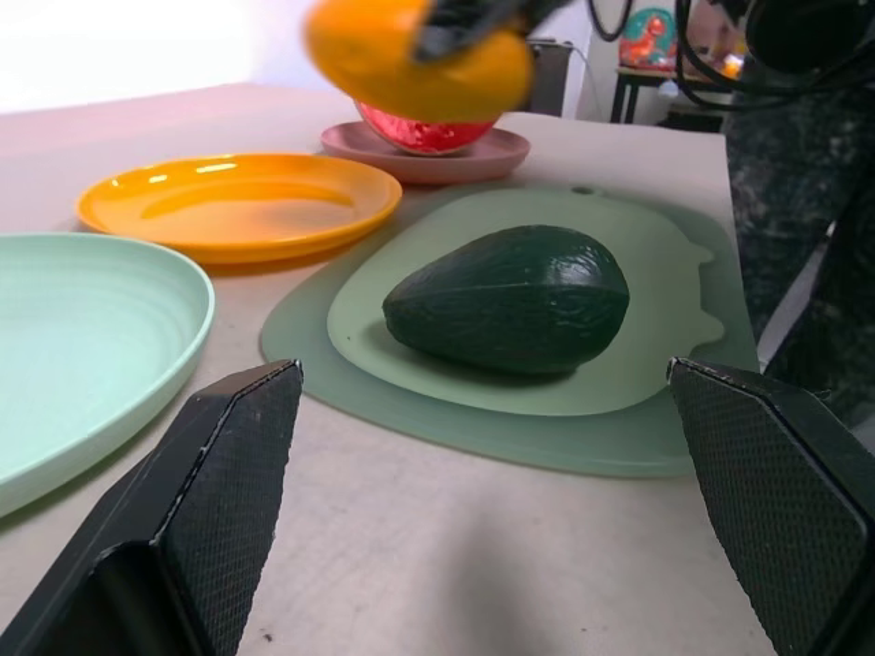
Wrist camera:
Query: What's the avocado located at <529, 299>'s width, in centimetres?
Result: My estimate is 5.1 centimetres.
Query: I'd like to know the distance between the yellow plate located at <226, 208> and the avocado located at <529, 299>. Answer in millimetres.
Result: I'd say 259 millimetres.
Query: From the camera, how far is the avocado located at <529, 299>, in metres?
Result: Close to 0.173 metres.
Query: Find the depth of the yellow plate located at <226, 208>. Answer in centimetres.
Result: I'd estimate 35.5 centimetres.
